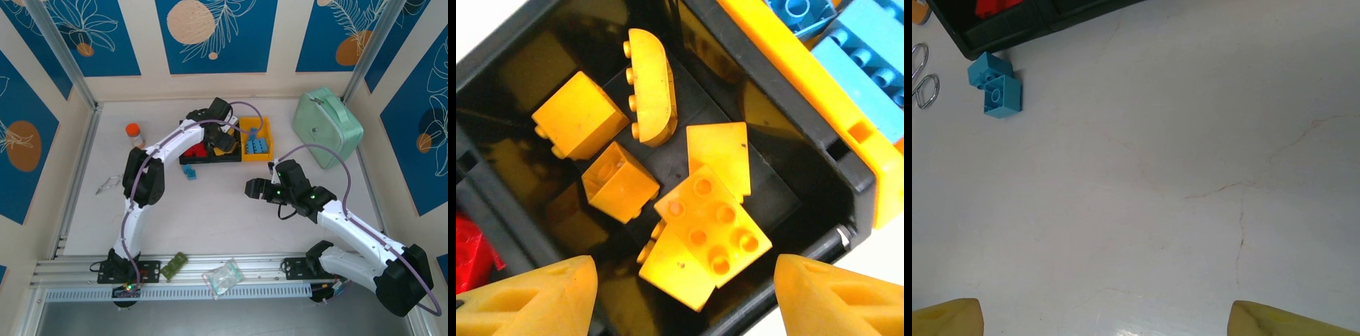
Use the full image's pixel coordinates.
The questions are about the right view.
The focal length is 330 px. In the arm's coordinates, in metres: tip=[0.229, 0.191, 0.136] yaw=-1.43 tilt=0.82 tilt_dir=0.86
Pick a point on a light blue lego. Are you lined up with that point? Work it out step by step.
Light blue lego: at (997, 90)
Spot straight below the gripper: (1225, 275)
Error right in the picture ≈ -0.201 m
Error up in the picture ≈ 0.164 m
Picture right, in the arm's axes = (cos(yaw), sin(yaw)) = (cos(-1.43), sin(-1.43)) = (0.140, -0.990)
Picture up, in the arm's axes = (-sin(yaw), cos(yaw)) = (0.990, 0.140)
Move = error right · picture right + error up · picture up = -0.201 · (0.140, -0.990) + 0.164 · (0.990, 0.140) = (0.134, 0.222) m
Goal = tip + move = (0.229, 0.191) + (0.134, 0.222) = (0.363, 0.413) m
Length of the move = √(0.134² + 0.222²) = 0.259 m
Lined up (within 0.02 m)? 0.259 ≥ 0.02, so no
